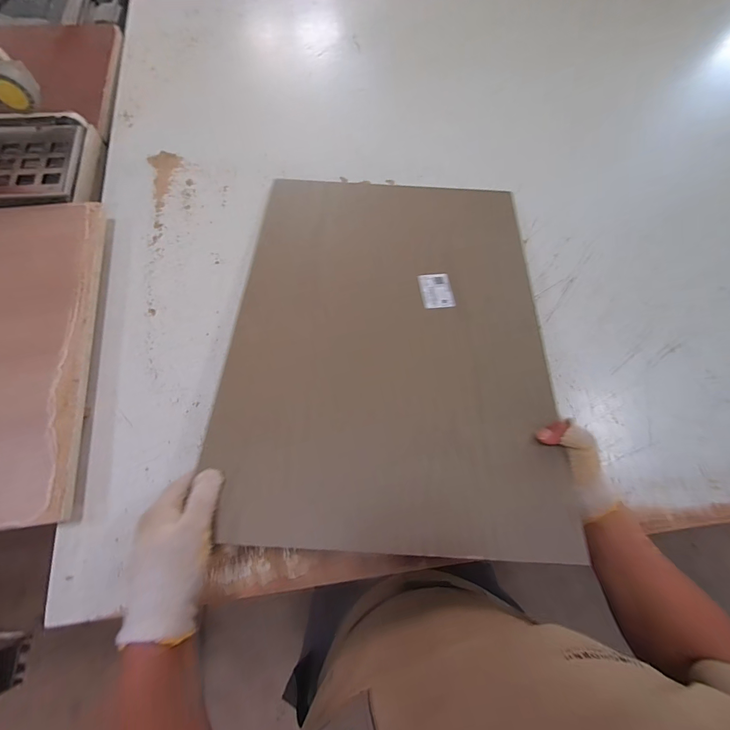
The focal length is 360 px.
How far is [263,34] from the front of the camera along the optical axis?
2.479ft

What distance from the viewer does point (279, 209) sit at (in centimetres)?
57.5

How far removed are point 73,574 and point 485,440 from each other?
511 millimetres

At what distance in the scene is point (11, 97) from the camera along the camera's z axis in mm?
528

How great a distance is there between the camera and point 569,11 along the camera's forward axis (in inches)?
33.31

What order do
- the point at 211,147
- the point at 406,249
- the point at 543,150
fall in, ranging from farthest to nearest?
the point at 543,150
the point at 211,147
the point at 406,249

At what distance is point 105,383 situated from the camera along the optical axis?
0.508 m

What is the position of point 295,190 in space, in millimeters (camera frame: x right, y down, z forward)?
(-114, -288, 602)

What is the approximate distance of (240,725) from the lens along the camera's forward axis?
3.021ft

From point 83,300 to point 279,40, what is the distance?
2.194 feet

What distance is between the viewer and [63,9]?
0.869 meters

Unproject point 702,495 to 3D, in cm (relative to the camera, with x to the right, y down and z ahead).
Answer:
(45.2, 17.4, 48.8)

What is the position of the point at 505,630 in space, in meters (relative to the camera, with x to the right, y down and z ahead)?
(0.117, 0.221, 0.304)

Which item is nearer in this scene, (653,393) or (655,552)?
(655,552)

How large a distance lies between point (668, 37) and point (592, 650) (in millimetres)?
1240

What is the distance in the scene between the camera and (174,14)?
75.6 centimetres

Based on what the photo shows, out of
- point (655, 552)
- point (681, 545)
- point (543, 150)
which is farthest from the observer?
point (681, 545)

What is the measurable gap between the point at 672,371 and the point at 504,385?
1.013 ft

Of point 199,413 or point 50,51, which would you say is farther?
point 50,51

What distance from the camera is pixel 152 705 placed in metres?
0.288

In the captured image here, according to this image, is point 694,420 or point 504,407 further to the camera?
point 694,420

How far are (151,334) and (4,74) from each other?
406mm

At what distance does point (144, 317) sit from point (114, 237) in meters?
0.154
